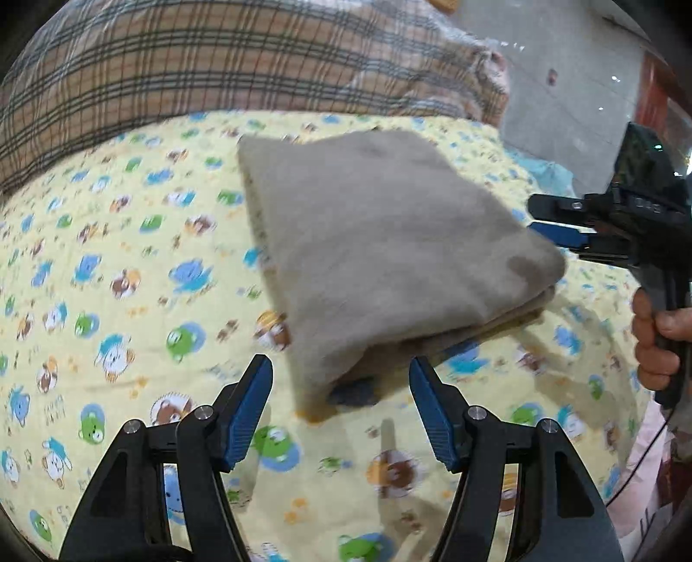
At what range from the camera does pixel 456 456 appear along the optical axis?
2.39 inches

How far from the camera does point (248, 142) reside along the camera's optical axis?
0.268 m

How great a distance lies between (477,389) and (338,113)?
1.629 ft

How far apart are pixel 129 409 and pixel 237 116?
40.6 cm

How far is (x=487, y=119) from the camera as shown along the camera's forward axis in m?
0.554

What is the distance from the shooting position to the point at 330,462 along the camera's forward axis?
122 millimetres

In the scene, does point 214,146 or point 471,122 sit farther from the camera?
point 471,122

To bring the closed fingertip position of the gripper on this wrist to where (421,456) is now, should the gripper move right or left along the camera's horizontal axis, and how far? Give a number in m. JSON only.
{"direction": "right", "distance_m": 0.047}

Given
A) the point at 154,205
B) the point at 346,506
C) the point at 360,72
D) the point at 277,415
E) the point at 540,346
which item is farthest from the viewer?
the point at 360,72

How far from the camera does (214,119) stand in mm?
311

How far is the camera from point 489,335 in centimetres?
17.5

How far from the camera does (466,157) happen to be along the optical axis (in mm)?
441

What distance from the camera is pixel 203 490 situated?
44mm

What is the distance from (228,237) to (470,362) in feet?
0.709

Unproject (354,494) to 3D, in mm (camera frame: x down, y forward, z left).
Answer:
(107, 110, -7)

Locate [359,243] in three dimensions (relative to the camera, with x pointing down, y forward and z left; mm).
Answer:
(-27, 154, -11)

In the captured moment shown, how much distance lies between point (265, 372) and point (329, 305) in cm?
4.7

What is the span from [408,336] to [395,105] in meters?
0.538

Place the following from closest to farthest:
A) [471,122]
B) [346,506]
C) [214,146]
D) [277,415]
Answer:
[346,506]
[277,415]
[214,146]
[471,122]

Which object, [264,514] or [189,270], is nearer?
[264,514]

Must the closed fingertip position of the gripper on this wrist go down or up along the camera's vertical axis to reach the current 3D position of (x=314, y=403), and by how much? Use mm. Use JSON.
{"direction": "down", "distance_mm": 31}

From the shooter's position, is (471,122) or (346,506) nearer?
(346,506)

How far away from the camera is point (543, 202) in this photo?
14.4cm

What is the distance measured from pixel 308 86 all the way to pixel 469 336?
18.41 inches

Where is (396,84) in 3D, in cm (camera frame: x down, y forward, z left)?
(-42.6, 42.4, -11.7)

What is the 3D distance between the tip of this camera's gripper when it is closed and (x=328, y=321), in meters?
0.020

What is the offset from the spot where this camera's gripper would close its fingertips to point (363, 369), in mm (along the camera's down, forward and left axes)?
(10, 15, -13)
